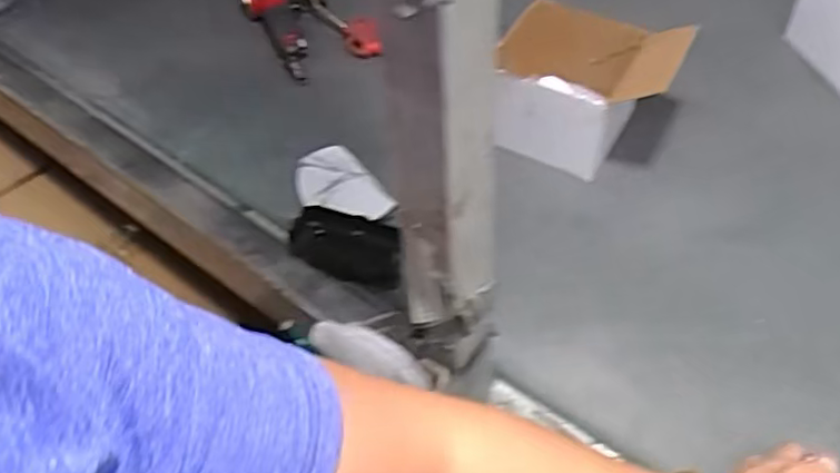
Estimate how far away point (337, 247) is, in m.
0.635
